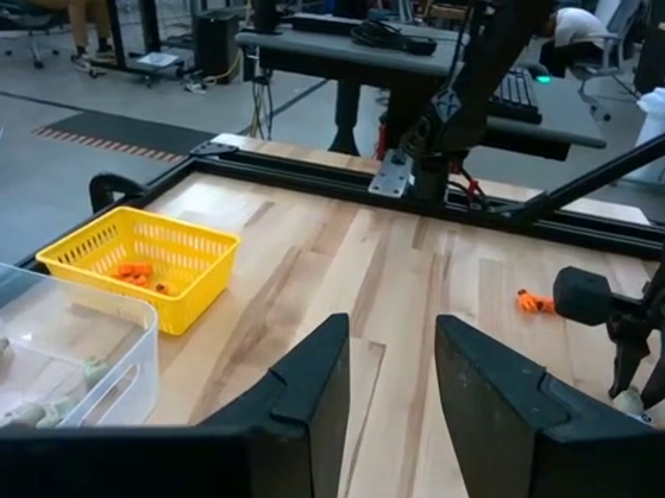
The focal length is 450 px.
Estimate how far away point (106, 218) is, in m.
0.474
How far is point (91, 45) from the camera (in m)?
4.310
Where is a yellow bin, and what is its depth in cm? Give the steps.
Position in the image: (189, 250)
Edge pixels: (86, 226), (219, 293)
Span in the image = sqrt((219 - 86)^2 + (293 - 226)^2) = 149 px
Actual span ≈ 15.5 cm
Distance from the camera = focal length * actual span / span in the image = 450 * 15.5 / 149 = 46.8 cm
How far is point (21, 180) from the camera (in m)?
2.434
